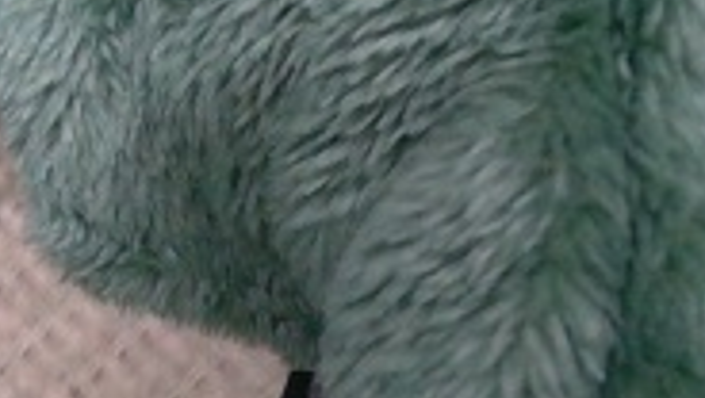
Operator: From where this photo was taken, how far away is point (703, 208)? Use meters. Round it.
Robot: Approx. 0.07 m
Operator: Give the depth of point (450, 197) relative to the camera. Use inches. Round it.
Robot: Approx. 3 in
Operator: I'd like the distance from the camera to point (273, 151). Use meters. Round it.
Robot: Approx. 0.08 m
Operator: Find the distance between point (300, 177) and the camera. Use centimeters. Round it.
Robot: Approx. 8 cm
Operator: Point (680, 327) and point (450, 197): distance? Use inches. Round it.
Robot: Approx. 1 in
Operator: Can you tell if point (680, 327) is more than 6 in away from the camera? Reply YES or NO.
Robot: NO
